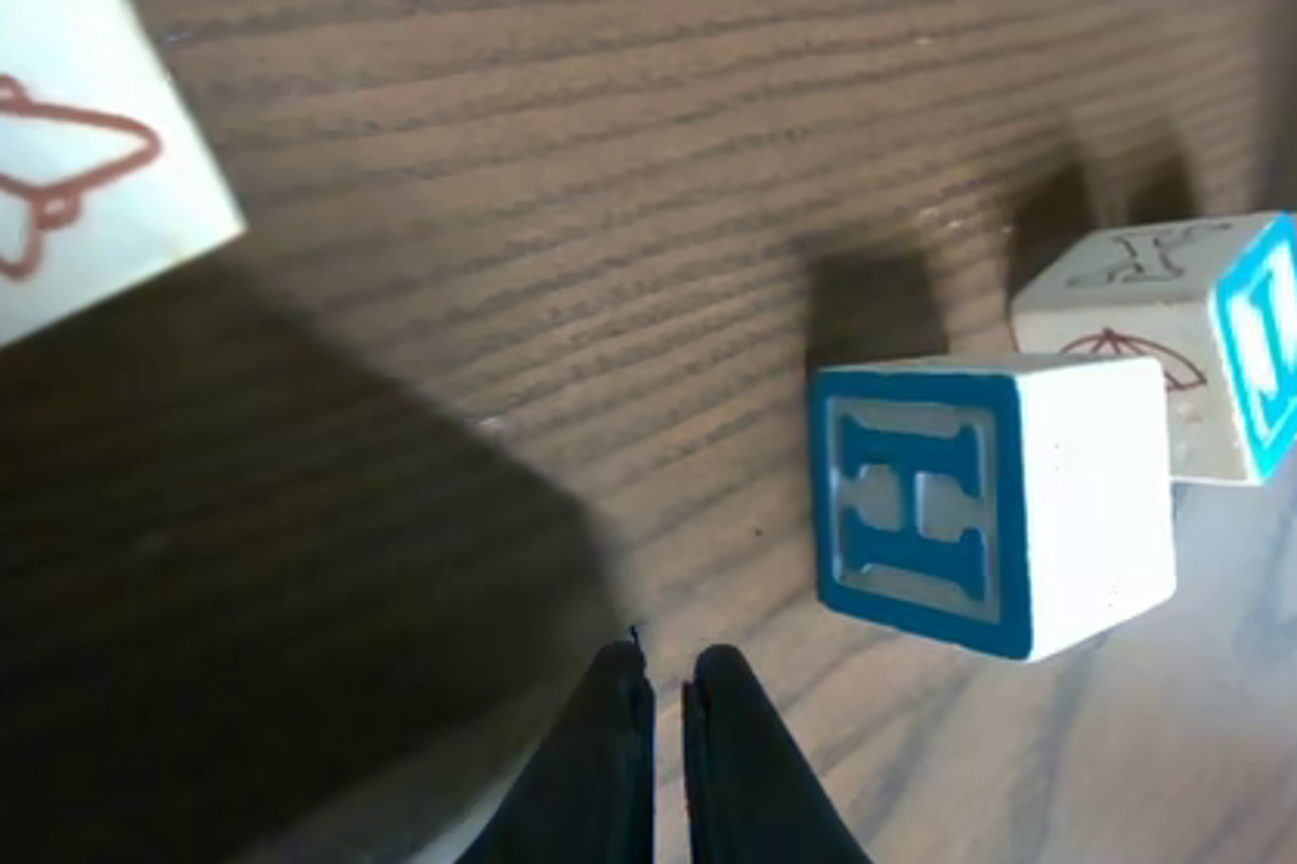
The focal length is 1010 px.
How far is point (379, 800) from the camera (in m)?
0.089
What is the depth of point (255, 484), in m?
0.083
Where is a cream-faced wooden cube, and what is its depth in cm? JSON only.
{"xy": [1180, 292], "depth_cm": 13.1}
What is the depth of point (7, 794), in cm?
7.2
